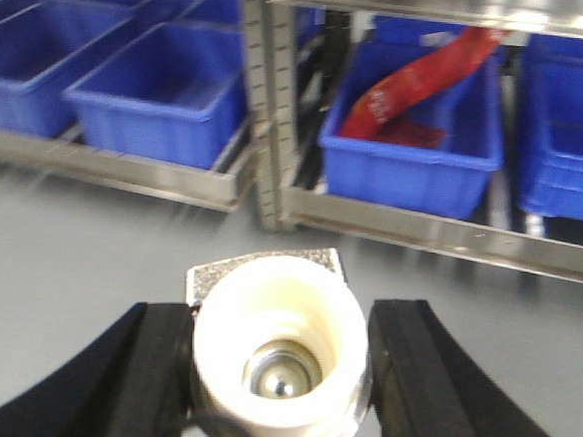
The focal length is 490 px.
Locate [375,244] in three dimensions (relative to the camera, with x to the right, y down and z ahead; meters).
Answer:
(0.226, 0.069, 1.358)

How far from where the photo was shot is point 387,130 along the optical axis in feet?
4.590

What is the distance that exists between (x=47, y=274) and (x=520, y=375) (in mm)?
1149

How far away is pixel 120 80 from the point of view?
4.341 ft

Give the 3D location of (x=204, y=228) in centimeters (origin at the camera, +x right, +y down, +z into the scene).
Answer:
(-24.0, 2.6, 136.6)

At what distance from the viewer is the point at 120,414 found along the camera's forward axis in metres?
0.091

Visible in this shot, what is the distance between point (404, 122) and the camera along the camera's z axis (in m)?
1.408

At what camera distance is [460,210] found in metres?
1.249

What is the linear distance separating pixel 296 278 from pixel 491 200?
119.5 centimetres

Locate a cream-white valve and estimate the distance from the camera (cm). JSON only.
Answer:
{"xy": [265, 308], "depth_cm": 18.4}

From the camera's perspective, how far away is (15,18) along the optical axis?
4.775ft

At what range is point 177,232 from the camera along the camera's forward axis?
1.359 meters

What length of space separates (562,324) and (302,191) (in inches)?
26.28

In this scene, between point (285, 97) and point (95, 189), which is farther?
point (95, 189)

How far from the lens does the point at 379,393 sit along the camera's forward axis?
0.374ft

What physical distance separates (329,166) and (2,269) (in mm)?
879

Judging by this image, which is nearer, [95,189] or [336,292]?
[336,292]

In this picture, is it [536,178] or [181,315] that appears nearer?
[181,315]
